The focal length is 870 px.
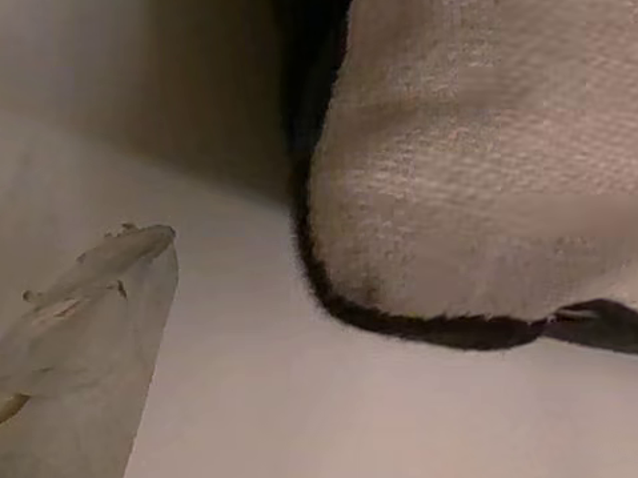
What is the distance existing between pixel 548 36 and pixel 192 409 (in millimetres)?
110

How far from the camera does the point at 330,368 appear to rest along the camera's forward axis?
0.223 metres

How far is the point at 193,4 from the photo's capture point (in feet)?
0.692

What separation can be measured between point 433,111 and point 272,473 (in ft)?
0.341

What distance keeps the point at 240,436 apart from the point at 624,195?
10.4cm

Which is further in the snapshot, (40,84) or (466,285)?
(40,84)

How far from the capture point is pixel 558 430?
0.927ft

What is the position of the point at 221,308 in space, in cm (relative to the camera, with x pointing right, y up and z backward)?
(-2.2, -1.6, -20.4)

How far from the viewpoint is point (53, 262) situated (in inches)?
7.04

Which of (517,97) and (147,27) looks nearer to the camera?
(517,97)

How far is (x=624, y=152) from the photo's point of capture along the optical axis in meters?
0.151

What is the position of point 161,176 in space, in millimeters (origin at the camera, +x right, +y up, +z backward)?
(-34, 14, -198)

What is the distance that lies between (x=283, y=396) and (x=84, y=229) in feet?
0.205

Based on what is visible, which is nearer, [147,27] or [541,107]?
[541,107]

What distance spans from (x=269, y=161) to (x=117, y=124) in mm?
39

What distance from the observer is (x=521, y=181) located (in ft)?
0.470

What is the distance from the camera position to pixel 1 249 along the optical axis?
0.174 metres

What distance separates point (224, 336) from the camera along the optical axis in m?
0.203

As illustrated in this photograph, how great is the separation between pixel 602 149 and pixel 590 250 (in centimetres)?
1.8

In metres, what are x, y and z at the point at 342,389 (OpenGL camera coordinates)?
(0.007, -0.039, -0.224)

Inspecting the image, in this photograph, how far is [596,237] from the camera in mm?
150
